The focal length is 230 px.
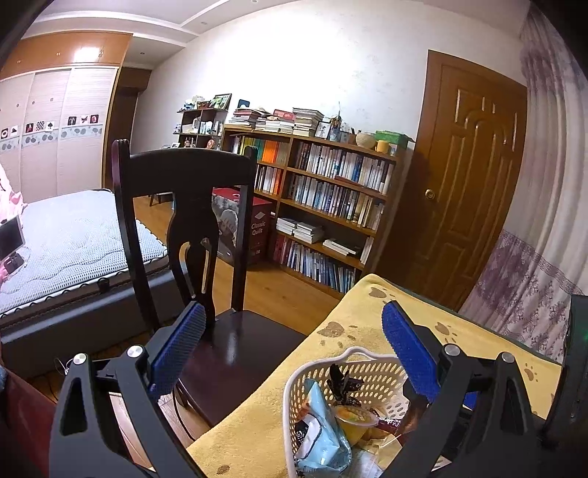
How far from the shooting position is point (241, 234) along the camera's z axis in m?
0.68

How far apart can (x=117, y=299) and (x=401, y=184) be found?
5.998 ft

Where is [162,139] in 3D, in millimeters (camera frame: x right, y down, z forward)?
(-2169, -1700, 3065)

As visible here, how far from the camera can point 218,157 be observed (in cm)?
52.0

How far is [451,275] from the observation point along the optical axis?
4.503 ft

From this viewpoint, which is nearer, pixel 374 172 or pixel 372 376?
pixel 372 376

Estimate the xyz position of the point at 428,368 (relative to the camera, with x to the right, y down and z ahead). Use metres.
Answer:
(0.050, 0.046, 0.062)

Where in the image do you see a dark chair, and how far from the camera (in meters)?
(184, 206), 0.481 meters

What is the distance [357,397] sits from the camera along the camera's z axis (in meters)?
0.21

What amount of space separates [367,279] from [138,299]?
0.53 metres

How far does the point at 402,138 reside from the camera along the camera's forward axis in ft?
4.05

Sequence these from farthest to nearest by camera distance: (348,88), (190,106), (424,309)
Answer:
(190,106) > (348,88) > (424,309)

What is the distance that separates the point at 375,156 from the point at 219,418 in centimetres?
155.2

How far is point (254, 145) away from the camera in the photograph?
1.92 metres

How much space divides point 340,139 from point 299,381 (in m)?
1.58

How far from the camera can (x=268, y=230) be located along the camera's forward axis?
1.85m

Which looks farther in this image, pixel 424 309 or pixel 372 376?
pixel 424 309

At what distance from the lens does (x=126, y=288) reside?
0.82 metres
